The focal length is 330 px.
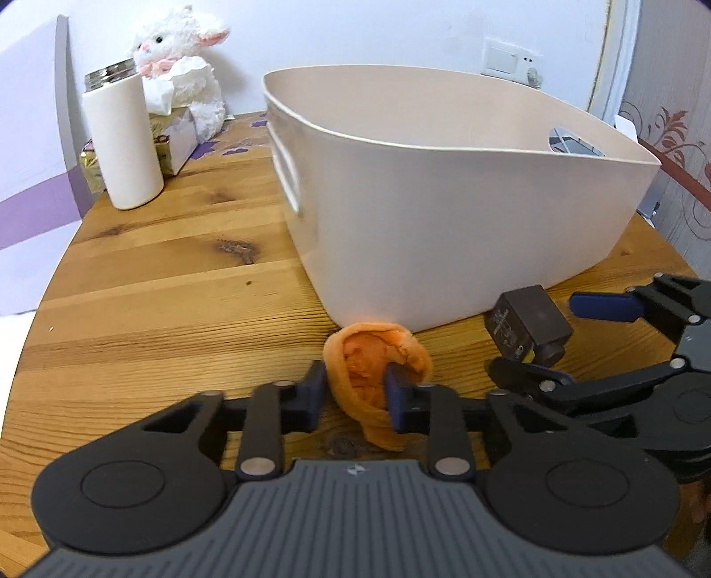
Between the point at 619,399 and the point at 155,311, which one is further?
the point at 155,311

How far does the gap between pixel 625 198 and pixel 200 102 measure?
0.498m

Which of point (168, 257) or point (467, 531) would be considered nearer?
point (467, 531)

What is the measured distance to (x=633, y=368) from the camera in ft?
0.577

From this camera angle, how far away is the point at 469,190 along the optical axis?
0.357ft

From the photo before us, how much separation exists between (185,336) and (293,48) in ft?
1.685

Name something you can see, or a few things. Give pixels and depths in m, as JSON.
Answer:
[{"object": "table", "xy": [154, 283], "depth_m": 0.212}, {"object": "cube", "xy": [528, 323], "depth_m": 0.162}, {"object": "beige bin", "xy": [444, 230], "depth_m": 0.123}, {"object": "white plush lamb", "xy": [182, 58], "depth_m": 0.324}, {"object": "white cylindrical bottle", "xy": [123, 142], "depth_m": 0.235}]

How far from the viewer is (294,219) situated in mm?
195

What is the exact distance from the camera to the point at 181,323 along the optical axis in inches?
7.47

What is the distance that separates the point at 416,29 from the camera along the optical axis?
465 millimetres

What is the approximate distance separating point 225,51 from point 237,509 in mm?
607

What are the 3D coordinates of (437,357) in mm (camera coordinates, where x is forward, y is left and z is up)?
(182, -46, -38)

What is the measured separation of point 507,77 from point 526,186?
0.671 meters

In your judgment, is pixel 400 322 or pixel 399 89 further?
pixel 399 89

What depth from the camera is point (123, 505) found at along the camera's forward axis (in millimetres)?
39

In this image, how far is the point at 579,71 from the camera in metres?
0.566

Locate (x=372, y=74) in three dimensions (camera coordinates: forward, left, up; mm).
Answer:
(246, -13, 188)

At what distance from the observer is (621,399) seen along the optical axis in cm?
9.5
